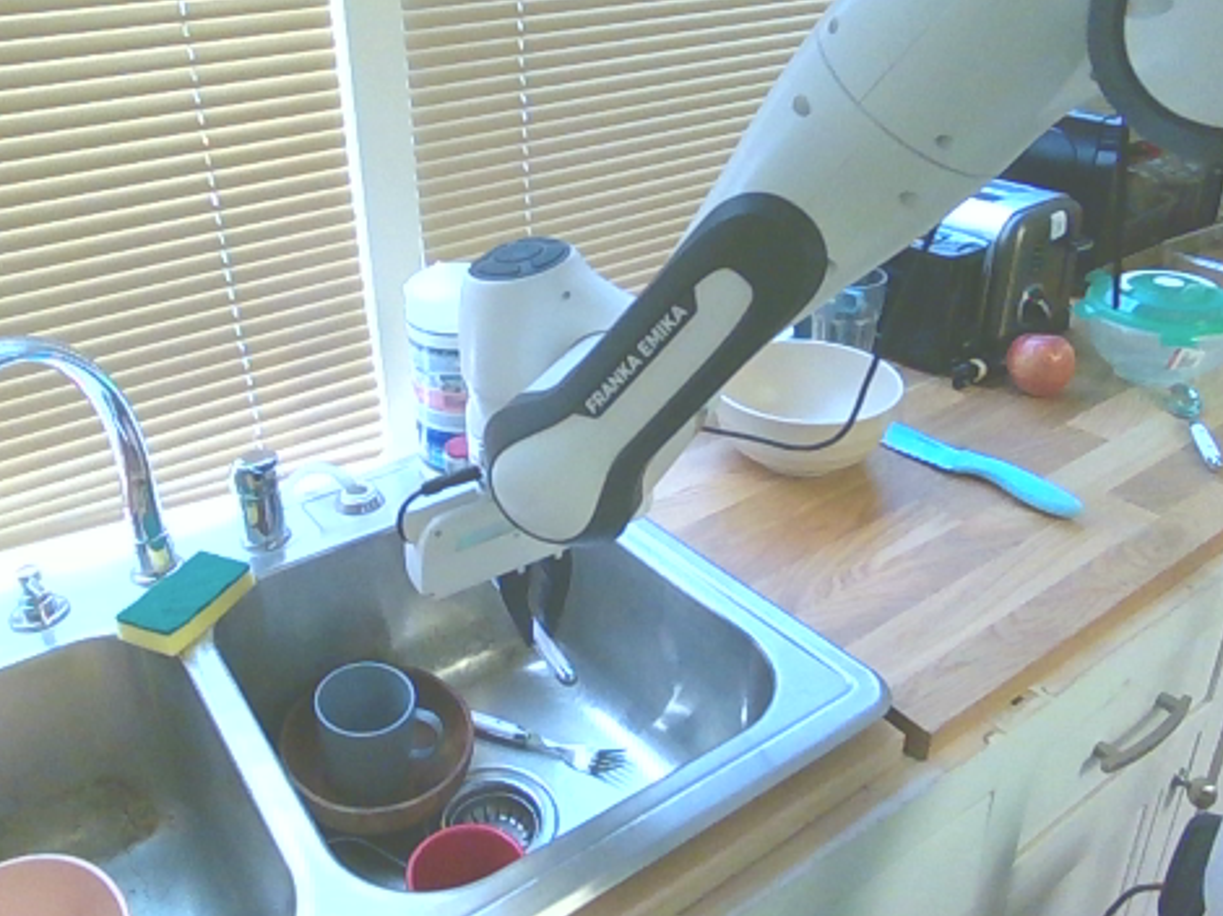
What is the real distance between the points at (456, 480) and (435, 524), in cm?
3.4
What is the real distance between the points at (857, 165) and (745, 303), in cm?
7.9
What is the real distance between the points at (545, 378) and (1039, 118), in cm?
28.6
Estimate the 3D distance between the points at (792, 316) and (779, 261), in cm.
3.5
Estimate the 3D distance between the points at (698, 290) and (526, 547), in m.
0.34
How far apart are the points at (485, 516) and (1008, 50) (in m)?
0.46
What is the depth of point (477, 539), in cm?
74.5
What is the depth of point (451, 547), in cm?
73.7
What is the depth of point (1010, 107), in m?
0.43
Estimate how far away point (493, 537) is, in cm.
75.1
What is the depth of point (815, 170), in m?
0.47
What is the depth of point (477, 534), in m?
0.75
